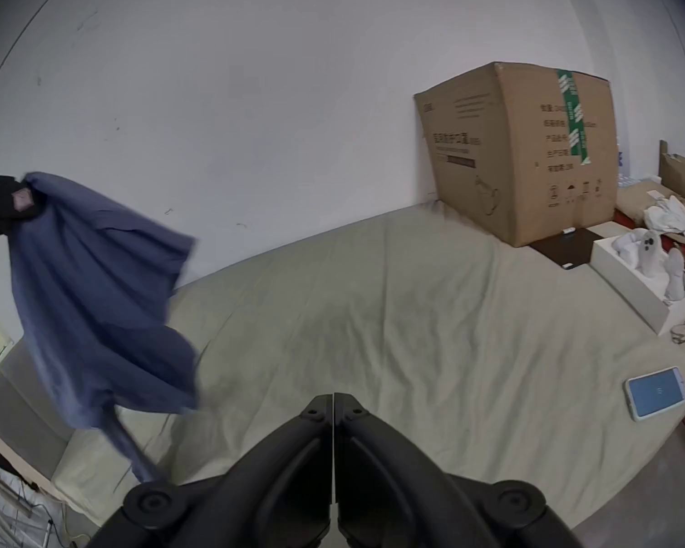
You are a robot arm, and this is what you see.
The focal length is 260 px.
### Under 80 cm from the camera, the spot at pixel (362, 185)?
no

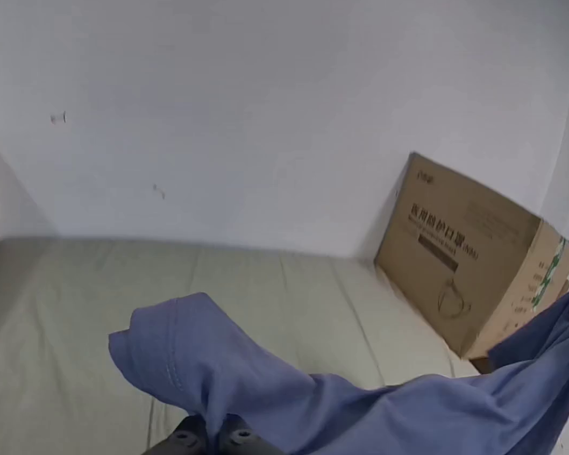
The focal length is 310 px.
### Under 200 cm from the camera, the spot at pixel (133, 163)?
yes

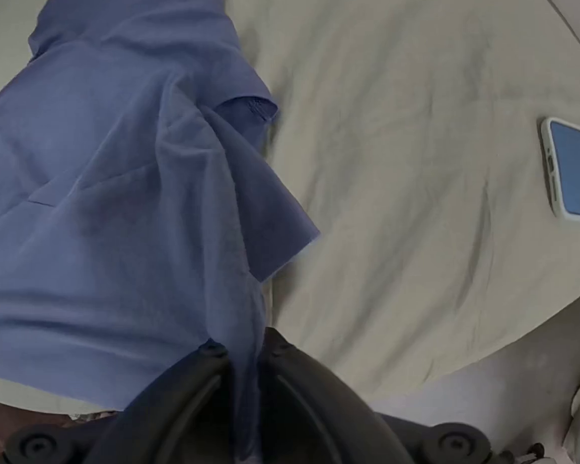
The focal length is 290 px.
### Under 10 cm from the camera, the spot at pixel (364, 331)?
no

